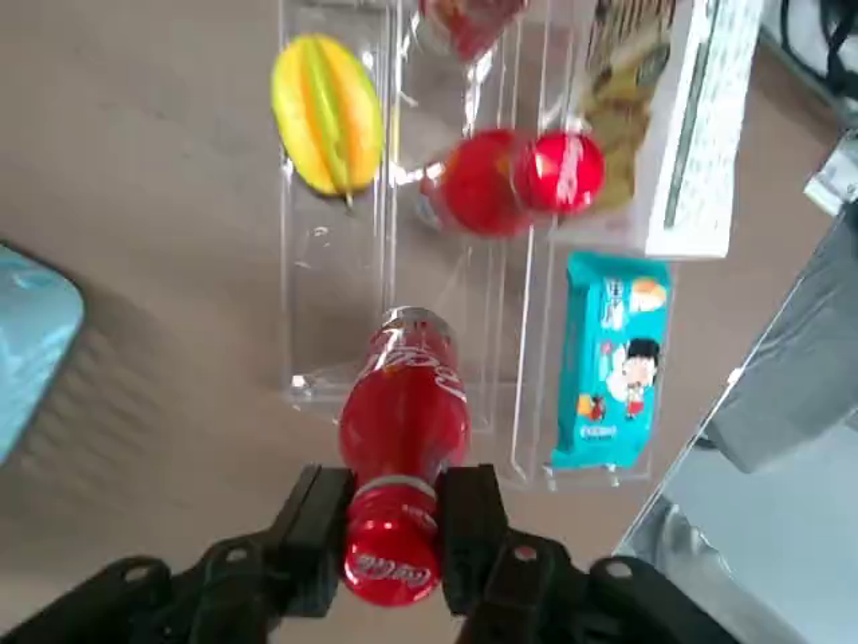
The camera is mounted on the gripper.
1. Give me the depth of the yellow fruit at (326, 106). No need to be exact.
About 33 cm
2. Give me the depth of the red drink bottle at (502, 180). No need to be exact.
About 20 cm
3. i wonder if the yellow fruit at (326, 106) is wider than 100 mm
No
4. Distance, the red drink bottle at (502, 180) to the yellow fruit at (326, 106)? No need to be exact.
About 18 cm
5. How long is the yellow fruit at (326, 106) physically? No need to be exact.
About 10 cm
